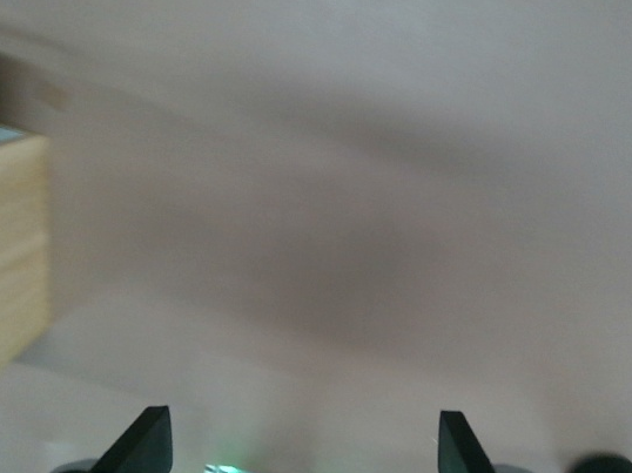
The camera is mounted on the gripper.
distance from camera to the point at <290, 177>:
0.486 m
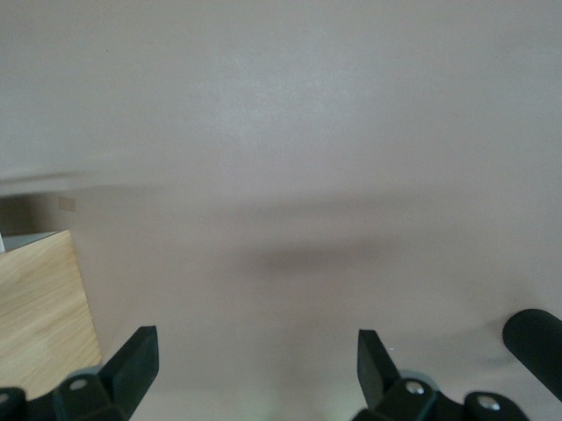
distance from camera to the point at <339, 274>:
0.582 m
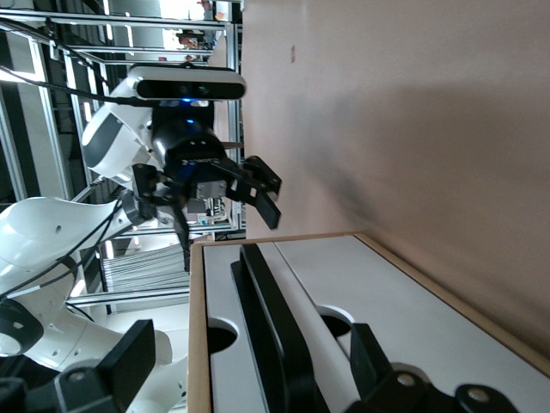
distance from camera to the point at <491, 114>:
0.219 m
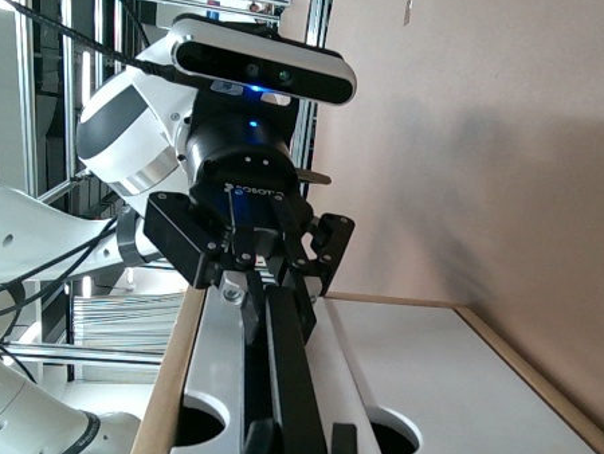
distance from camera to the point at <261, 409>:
0.203 m
